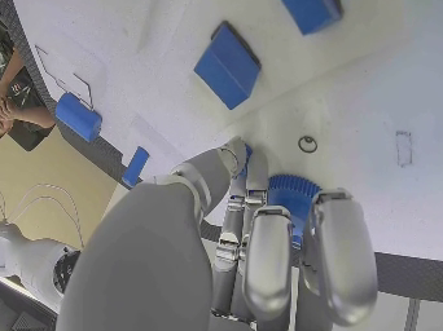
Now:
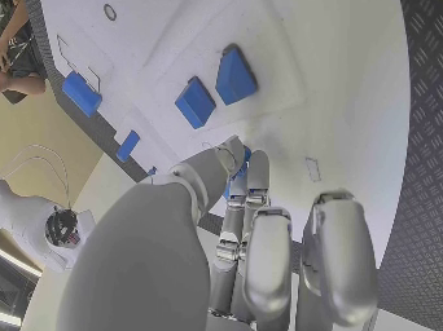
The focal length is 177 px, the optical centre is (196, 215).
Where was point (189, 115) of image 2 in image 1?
[223, 85]
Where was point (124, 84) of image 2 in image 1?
[121, 87]
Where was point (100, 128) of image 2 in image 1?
[104, 154]
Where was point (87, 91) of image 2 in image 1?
[82, 110]
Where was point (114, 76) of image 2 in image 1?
[108, 81]
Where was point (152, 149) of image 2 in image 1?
[166, 165]
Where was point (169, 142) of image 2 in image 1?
[186, 152]
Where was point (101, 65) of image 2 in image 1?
[88, 66]
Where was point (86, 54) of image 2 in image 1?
[68, 58]
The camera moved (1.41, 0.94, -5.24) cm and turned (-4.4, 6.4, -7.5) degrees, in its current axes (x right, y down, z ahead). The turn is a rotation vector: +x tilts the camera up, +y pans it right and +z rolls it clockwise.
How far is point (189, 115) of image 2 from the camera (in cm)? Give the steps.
Match in image 1: (223, 85)
Lens distortion: too large to triangulate
Estimated depth ≈ 11.0 cm
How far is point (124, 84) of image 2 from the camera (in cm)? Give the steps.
Match in image 1: (121, 87)
Lens distortion: too large to triangulate
Estimated depth ≈ 16.9 cm
